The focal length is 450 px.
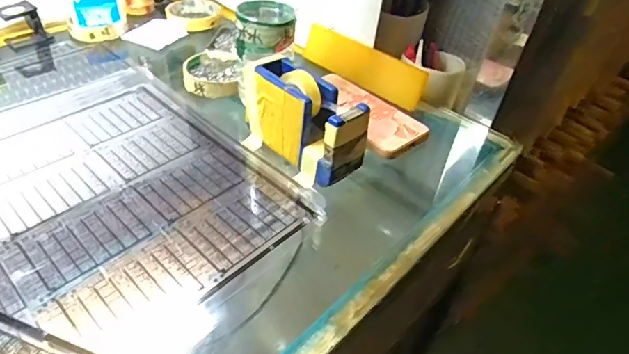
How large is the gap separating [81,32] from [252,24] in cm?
32.5

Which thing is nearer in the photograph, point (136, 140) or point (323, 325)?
point (323, 325)

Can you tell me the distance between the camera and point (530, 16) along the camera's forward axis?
467 mm

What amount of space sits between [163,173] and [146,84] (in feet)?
0.576

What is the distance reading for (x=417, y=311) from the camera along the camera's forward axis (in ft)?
3.494

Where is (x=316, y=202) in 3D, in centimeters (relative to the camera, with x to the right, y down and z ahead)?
(0.1, 2.4, 42.4)

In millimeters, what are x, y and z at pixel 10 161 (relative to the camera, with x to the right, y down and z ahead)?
(-300, -15, 428)

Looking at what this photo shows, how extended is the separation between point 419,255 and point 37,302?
11.88 inches

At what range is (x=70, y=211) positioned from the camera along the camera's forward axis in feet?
1.264

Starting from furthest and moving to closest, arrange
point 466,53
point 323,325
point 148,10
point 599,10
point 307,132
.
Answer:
point 148,10, point 466,53, point 599,10, point 307,132, point 323,325

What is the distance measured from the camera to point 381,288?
0.364 meters

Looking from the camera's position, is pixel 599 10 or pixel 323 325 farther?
pixel 599 10

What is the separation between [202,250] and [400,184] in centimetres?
43.0

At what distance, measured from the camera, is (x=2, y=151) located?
0.440 metres

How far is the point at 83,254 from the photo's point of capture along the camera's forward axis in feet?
1.156

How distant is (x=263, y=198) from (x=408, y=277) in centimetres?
72.3

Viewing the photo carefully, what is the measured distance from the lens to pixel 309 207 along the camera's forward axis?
416 mm

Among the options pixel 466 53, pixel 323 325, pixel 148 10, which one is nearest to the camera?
pixel 323 325

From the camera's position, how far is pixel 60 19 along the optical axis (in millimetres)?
672

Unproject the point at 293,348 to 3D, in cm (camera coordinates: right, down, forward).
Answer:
(-1.6, 12.1, 32.1)

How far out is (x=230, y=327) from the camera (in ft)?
1.065

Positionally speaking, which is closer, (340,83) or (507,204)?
(340,83)

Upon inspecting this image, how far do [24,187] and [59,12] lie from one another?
1.301 feet
